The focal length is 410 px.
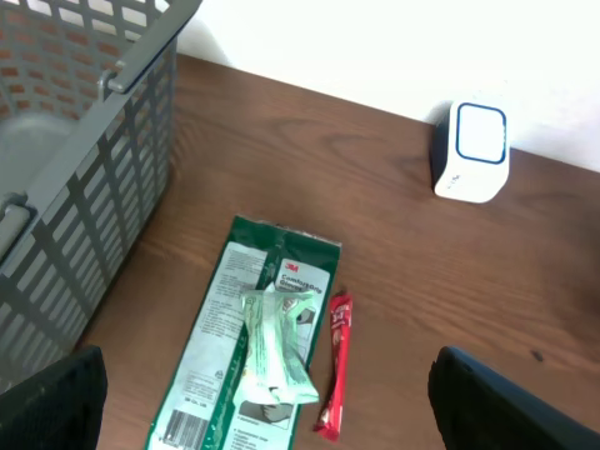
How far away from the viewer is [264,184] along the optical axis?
56.1 centimetres

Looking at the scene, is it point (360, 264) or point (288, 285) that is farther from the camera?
point (360, 264)

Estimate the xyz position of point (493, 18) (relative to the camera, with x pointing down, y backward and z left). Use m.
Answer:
(-0.262, -0.532, -0.243)

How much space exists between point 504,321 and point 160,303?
42.0cm

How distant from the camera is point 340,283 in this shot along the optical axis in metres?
0.509

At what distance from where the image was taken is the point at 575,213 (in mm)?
648

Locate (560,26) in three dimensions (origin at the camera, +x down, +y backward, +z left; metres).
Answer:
(-0.245, -0.528, -0.321)

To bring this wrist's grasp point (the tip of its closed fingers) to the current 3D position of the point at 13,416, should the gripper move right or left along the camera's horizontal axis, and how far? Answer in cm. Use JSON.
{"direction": "left", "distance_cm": 3.7}

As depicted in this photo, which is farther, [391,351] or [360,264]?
[360,264]

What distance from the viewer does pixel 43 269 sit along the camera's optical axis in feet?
0.797

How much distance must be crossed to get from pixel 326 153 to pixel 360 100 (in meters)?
0.131

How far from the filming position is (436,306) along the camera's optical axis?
0.519 m

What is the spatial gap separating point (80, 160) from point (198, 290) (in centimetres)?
27.6

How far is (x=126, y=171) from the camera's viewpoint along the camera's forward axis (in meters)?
0.323

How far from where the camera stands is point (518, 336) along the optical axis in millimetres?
521

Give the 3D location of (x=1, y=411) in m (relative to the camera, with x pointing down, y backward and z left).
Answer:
(0.030, -0.061, 0.048)

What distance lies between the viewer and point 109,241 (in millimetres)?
347

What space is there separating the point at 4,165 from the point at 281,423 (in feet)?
1.473

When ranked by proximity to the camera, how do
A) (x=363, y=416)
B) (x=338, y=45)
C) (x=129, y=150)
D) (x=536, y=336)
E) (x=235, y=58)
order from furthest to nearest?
1. (x=235, y=58)
2. (x=338, y=45)
3. (x=536, y=336)
4. (x=363, y=416)
5. (x=129, y=150)

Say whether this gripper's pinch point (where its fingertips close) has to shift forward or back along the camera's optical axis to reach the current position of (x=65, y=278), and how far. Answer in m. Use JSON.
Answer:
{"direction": "forward", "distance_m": 0.189}

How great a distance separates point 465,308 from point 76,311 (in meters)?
0.444

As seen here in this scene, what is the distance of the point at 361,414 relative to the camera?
436mm

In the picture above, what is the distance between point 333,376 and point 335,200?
9.28 inches

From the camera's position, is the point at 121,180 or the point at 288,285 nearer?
the point at 121,180

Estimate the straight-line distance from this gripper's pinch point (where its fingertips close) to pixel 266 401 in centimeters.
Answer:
33.2

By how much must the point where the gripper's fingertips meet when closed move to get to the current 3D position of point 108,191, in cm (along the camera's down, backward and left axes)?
(-5.9, -20.5, 13.8)

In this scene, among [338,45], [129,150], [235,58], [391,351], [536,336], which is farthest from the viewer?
[235,58]
